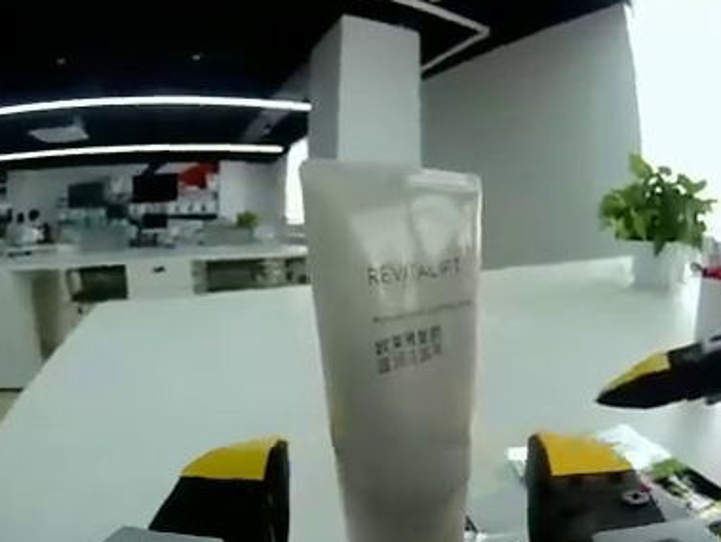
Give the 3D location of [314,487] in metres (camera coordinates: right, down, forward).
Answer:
(-0.033, 0.145, 0.242)

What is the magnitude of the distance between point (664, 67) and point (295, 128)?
13.549 ft

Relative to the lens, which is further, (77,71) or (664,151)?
(77,71)

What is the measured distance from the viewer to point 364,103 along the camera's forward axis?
114.71 inches

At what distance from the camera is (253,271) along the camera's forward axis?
274.9 centimetres

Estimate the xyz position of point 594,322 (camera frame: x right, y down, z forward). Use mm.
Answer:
(401, 93, 607)

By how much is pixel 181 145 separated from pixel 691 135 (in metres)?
5.535

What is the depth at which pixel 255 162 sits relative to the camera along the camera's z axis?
5029mm

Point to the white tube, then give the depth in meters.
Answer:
(392, 387), 0.098 meters

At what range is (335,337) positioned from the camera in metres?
0.098

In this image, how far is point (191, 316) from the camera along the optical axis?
72.0 cm

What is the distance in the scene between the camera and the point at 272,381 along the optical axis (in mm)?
431

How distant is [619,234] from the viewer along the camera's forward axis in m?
1.033

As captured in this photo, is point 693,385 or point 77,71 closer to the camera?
point 693,385

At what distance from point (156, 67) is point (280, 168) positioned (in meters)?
2.065

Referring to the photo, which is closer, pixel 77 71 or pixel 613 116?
pixel 613 116

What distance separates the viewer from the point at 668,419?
26.5cm

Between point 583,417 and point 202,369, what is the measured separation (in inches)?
16.40
